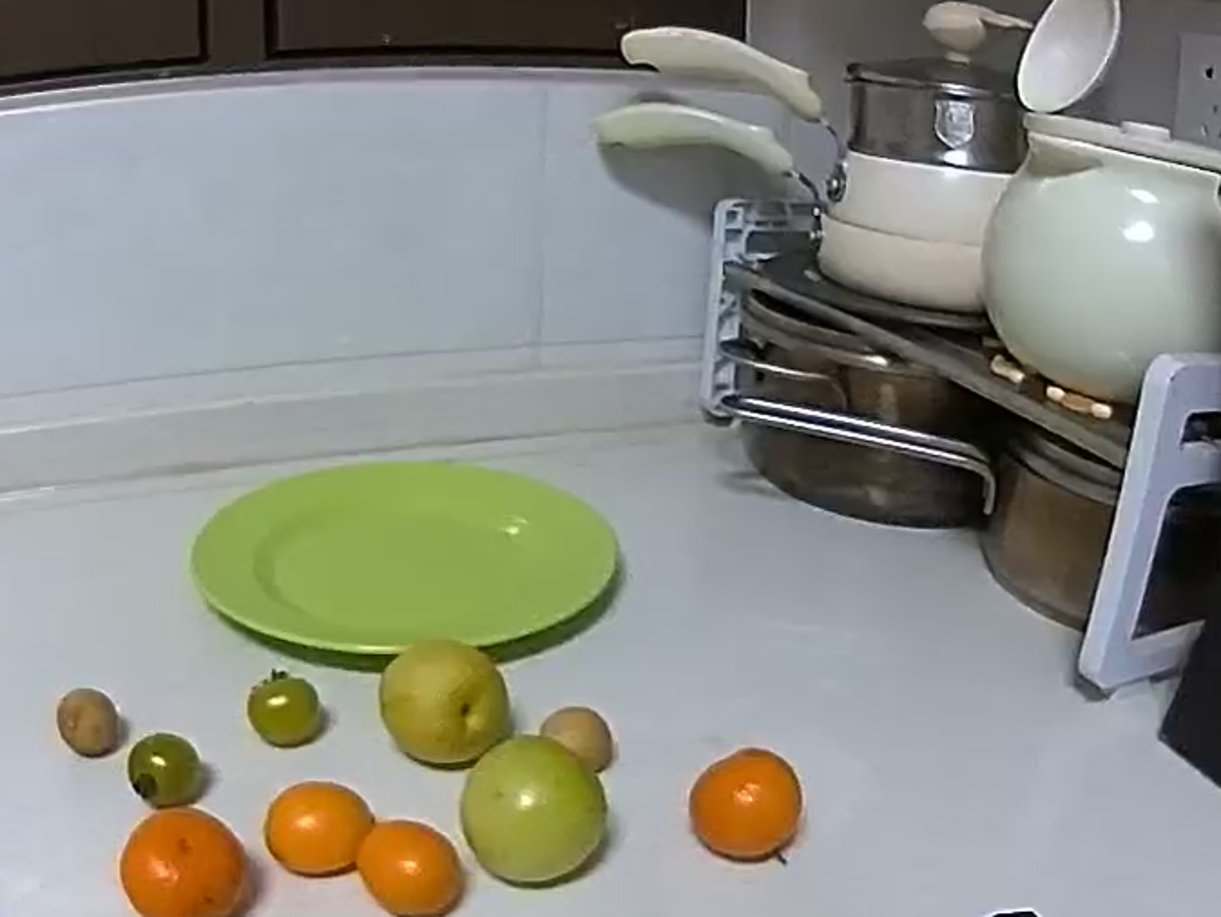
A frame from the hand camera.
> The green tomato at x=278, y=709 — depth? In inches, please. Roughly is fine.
18 in or so.
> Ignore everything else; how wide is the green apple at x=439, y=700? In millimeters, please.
49 mm or so.
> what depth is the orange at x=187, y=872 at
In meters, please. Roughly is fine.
It's roughly 0.34 m from the lens.
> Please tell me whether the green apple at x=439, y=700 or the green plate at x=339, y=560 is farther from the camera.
It would be the green plate.
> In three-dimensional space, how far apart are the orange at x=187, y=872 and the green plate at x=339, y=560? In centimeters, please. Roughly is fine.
I get 28 cm.
